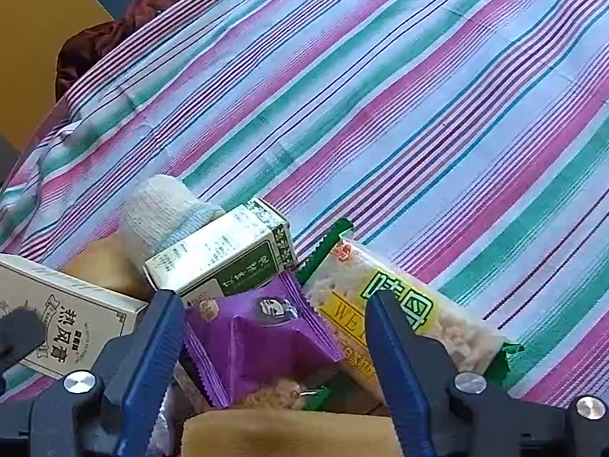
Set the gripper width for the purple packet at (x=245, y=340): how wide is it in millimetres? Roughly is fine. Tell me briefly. roughly 56 millimeters
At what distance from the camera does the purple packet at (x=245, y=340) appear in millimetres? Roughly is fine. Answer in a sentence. The depth is 163 millimeters.
